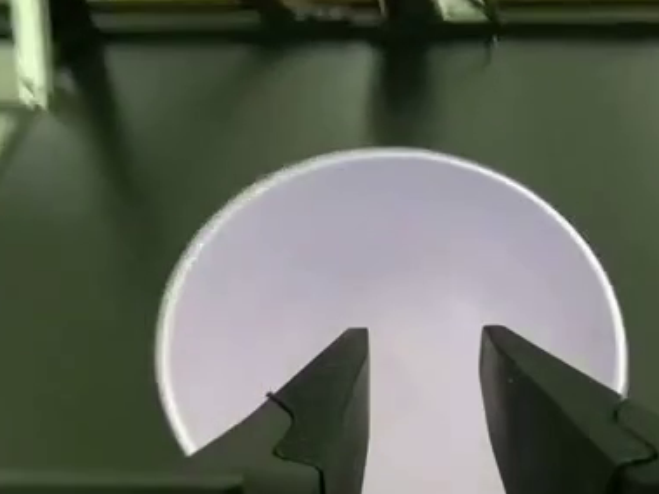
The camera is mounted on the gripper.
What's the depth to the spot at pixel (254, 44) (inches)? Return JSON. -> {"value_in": 24.2}
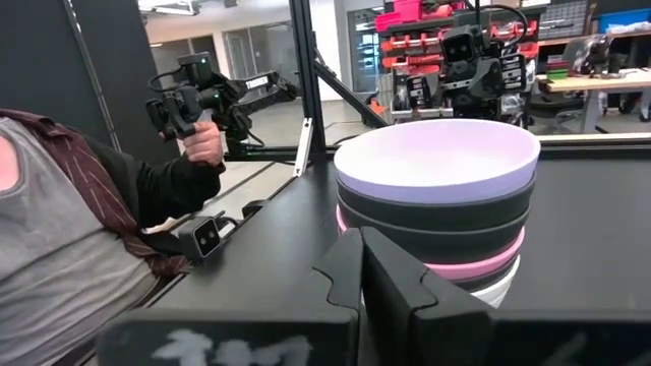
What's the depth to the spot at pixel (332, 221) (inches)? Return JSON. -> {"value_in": 17.0}
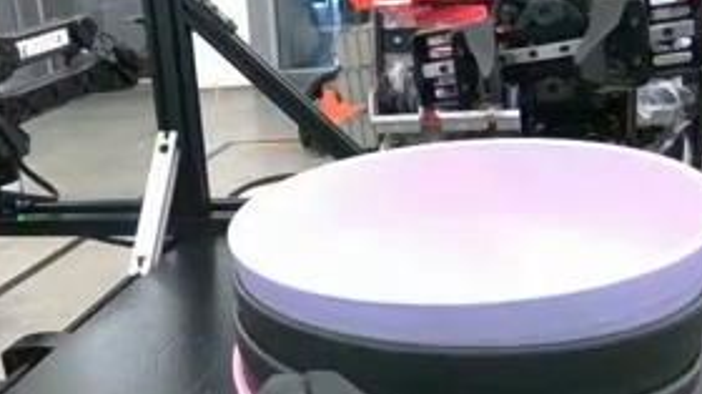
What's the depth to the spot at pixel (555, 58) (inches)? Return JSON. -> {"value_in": 22.7}
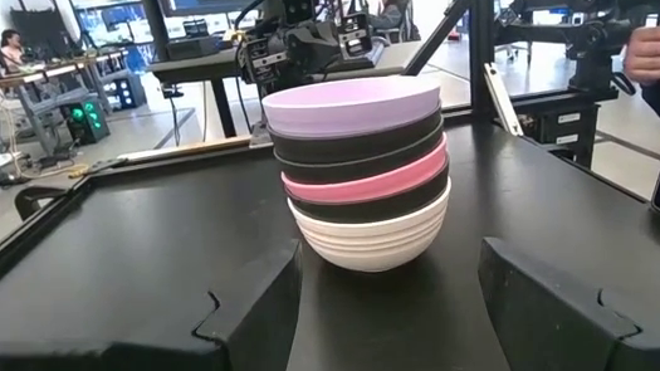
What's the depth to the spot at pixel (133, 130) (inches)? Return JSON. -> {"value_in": 203.0}
